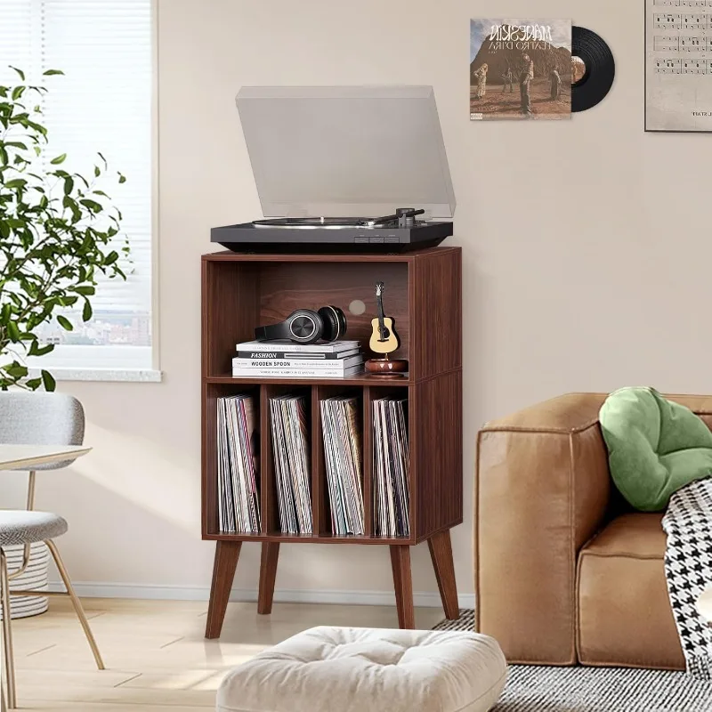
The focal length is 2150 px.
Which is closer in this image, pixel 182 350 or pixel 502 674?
pixel 502 674

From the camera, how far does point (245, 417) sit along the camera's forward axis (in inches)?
250

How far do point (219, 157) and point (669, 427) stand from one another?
6.50 ft

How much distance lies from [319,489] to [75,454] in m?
1.67

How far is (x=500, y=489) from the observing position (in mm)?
5267

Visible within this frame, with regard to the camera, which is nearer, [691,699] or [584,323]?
[691,699]

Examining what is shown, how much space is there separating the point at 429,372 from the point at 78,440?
1.08 meters

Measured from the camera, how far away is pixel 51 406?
597 centimetres

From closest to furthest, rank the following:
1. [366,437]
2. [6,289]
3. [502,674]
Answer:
1. [502,674]
2. [366,437]
3. [6,289]

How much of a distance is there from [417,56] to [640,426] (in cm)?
175

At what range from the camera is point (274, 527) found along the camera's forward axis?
6410mm

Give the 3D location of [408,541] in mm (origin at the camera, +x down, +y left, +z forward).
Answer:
(529, -148, 6139)

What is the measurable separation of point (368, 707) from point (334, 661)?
23cm

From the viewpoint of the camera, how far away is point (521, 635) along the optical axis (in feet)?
17.3

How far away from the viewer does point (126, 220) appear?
7235 mm

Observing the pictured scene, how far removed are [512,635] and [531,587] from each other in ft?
0.47

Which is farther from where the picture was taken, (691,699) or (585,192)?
(585,192)

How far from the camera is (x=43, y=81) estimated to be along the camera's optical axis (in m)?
7.22

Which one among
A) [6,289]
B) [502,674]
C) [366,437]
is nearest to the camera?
[502,674]

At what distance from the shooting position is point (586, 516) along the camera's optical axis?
5289 millimetres

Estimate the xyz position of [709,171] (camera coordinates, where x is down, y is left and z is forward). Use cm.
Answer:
(-57, -109, 664)

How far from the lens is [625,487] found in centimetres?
558

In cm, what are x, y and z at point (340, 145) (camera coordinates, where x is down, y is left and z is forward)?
(-66, 5, 671)
